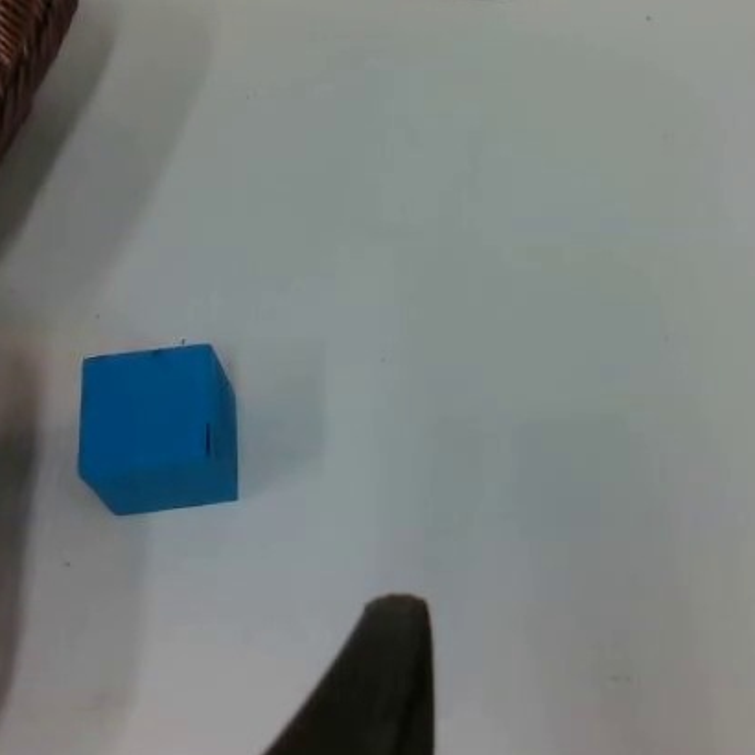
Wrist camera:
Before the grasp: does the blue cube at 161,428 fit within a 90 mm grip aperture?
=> yes
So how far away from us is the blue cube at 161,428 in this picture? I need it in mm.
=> 431 mm
